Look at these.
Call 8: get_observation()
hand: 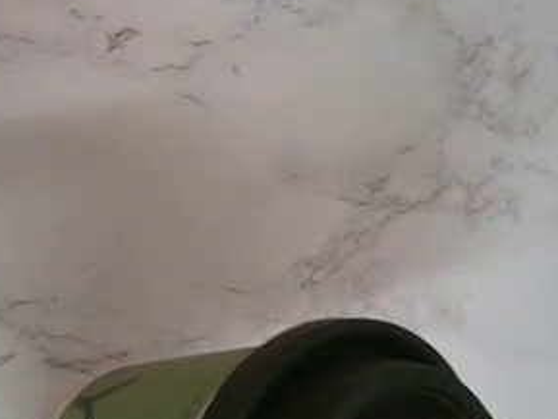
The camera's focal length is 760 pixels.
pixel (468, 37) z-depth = 39.3 cm
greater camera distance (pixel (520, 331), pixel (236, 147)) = pixel (520, 331)
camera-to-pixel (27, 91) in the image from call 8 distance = 23.6 cm
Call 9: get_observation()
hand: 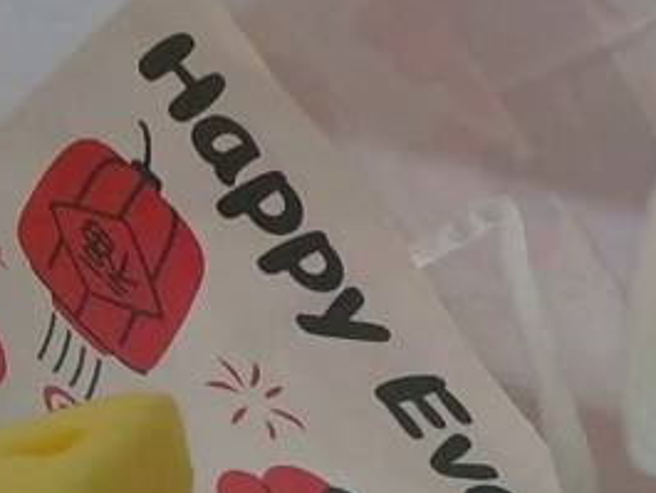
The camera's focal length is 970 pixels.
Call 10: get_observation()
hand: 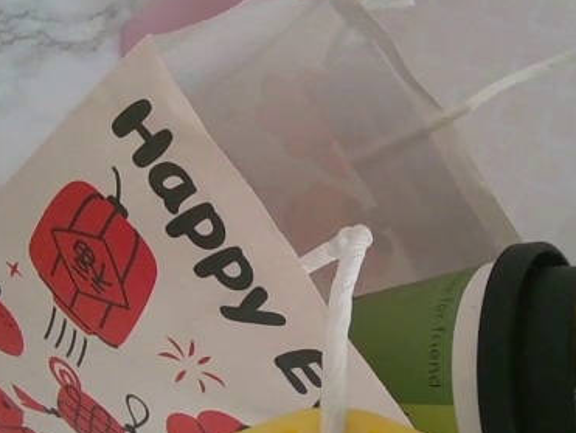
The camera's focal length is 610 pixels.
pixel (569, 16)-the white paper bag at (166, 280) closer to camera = the white paper bag at (166, 280)
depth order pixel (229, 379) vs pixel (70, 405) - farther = pixel (70, 405)
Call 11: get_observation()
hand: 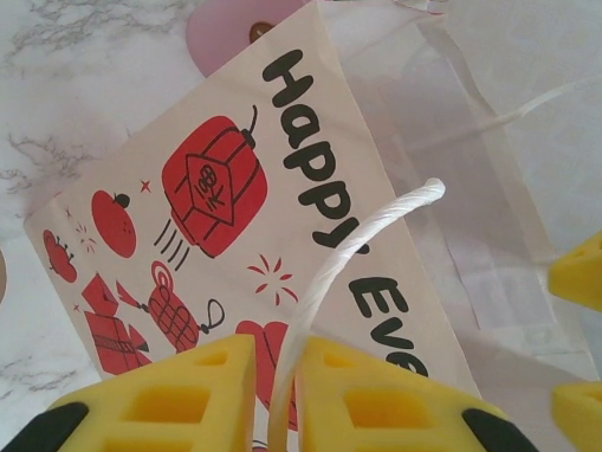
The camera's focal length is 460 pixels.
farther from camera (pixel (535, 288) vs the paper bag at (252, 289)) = pixel (535, 288)
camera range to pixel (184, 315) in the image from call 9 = 20.8 cm
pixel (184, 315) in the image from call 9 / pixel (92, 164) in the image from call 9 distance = 3.6 cm
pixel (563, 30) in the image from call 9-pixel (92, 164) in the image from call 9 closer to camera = pixel (92, 164) in the image from call 9
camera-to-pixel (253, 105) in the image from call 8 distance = 29.5 cm
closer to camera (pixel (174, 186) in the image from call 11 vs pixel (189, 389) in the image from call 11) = pixel (189, 389) in the image from call 11
